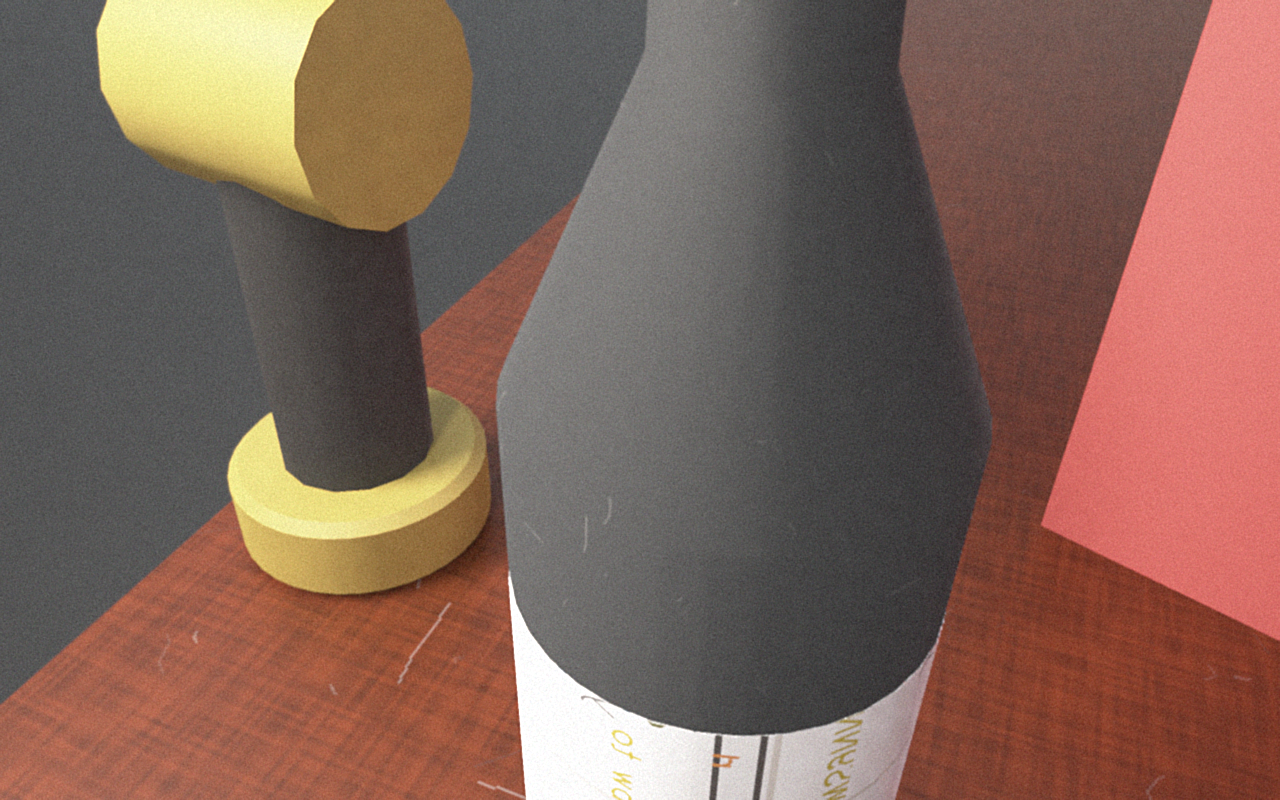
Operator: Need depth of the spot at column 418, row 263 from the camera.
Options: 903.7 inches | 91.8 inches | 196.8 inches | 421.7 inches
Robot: 91.8 inches
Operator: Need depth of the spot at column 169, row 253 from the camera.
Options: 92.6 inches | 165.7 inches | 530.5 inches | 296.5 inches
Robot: 92.6 inches
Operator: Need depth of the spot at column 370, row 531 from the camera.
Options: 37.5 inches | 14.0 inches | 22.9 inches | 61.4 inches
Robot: 14.0 inches
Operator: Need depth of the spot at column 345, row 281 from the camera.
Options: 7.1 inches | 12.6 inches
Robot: 12.6 inches
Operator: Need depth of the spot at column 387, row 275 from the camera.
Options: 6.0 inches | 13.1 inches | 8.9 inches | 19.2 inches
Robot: 13.1 inches
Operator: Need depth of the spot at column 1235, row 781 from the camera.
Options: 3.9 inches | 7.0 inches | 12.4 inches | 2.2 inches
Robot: 12.4 inches
